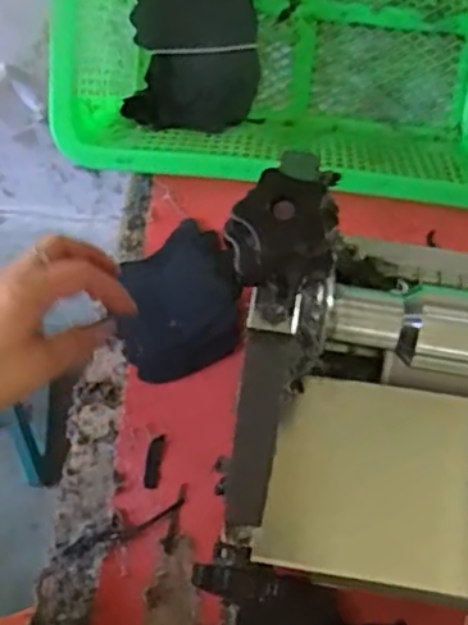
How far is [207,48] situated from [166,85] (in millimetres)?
47

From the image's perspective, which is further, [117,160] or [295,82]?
[295,82]

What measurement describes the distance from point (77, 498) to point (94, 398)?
0.250 feet

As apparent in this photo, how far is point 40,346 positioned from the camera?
17.14 inches

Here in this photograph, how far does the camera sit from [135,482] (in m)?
0.585

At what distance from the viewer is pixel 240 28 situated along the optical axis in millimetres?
651

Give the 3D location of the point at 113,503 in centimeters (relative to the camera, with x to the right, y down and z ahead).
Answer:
(-9.0, 14.3, 58.0)

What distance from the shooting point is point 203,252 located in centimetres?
62.1

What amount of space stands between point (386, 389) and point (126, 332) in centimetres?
26.7

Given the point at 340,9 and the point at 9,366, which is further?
the point at 340,9

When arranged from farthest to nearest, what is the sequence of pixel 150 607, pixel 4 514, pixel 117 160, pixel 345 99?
1. pixel 4 514
2. pixel 345 99
3. pixel 117 160
4. pixel 150 607

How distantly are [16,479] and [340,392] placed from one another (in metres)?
0.995

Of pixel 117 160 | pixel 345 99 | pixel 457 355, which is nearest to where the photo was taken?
pixel 457 355

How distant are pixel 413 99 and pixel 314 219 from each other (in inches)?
17.84

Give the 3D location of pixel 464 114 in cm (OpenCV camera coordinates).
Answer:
(20.9, -17.9, 68.8)

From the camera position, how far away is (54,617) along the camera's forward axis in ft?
1.825

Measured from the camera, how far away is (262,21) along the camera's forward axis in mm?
685

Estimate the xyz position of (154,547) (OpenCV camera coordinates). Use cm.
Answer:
(-5.8, 17.3, 56.8)

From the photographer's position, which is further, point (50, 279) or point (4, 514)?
point (4, 514)

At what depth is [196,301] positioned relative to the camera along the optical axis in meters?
0.611

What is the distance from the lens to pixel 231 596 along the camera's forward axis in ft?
1.301

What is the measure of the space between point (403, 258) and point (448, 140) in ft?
0.884

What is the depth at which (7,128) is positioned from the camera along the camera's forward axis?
45.09 inches
